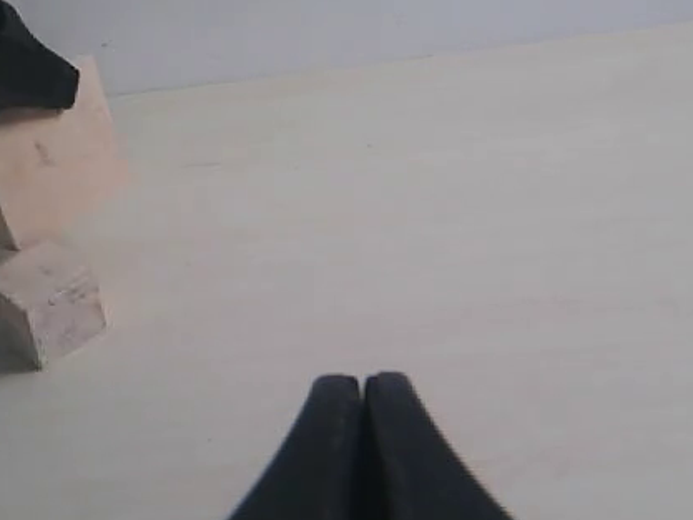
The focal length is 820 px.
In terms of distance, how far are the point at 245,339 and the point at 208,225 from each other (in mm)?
111

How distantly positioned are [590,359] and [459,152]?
8.06 inches

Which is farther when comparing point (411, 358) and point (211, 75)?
point (211, 75)

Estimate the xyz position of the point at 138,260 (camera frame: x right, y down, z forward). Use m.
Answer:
(-0.119, 0.000, 0.470)

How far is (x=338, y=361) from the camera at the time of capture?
39.0 centimetres

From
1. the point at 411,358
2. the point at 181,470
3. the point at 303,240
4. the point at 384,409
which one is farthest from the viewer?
the point at 303,240

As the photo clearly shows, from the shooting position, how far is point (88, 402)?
382 millimetres

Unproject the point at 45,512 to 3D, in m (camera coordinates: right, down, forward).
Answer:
(-0.119, 0.100, 0.336)

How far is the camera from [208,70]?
660mm

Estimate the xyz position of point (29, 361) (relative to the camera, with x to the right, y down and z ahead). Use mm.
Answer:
(-153, 49, 404)

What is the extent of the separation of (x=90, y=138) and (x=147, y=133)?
0.567ft

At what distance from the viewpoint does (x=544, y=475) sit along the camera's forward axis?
12.95 inches

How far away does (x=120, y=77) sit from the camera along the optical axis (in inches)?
25.79

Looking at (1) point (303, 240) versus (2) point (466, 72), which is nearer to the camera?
(1) point (303, 240)

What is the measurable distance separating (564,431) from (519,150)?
24.0 centimetres

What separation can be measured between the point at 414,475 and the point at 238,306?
0.347 metres

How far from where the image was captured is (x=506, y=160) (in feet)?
1.729

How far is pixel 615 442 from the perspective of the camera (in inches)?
13.36

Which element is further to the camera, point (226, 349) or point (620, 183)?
point (620, 183)

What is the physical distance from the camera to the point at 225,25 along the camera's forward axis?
25.15 inches

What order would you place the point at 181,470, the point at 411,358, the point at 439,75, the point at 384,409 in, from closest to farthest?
the point at 384,409, the point at 181,470, the point at 411,358, the point at 439,75

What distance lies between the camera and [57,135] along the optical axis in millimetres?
411

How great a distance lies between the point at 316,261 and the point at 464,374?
0.383 ft
